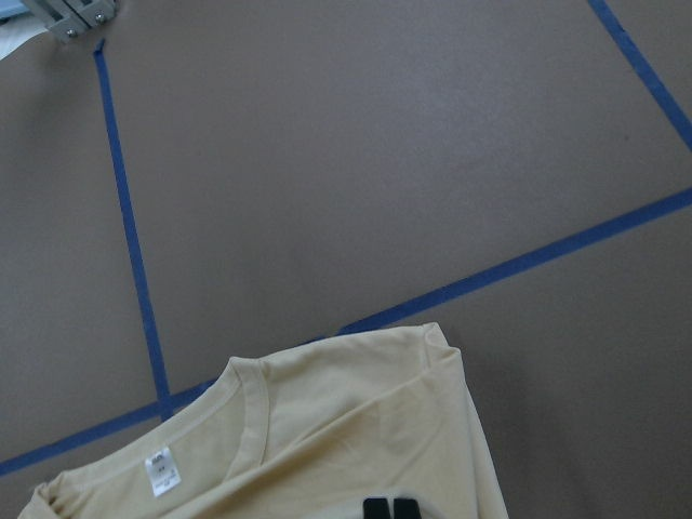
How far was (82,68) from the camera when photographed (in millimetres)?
484

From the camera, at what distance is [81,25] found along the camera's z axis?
48.4 centimetres

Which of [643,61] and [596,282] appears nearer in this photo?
[596,282]

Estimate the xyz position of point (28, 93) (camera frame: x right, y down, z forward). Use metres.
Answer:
(-0.316, -0.163, 0.495)

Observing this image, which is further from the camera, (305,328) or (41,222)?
(41,222)

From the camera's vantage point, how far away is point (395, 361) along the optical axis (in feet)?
1.064

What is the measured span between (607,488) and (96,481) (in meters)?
0.324

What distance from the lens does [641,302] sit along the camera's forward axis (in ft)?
0.979

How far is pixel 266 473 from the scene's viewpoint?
0.318 metres

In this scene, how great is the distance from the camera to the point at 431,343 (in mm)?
320

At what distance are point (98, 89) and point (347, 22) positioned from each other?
9.58 inches

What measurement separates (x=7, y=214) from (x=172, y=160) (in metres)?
0.170

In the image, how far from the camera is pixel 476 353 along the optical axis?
1.032ft

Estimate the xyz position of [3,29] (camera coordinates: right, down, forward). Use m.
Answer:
(-0.368, -0.244, 0.531)

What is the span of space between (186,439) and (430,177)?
0.812 ft

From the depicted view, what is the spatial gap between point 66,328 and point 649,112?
456 mm

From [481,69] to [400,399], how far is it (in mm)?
246

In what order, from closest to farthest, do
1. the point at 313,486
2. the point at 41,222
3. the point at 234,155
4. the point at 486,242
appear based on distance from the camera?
1. the point at 313,486
2. the point at 486,242
3. the point at 234,155
4. the point at 41,222

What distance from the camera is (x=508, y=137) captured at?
0.351 metres

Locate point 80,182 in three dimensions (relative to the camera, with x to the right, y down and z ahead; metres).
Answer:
(-0.236, -0.067, 0.442)

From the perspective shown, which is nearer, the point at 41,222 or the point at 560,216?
the point at 560,216

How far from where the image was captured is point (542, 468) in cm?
28.6

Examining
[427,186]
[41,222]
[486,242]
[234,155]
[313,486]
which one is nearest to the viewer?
[313,486]
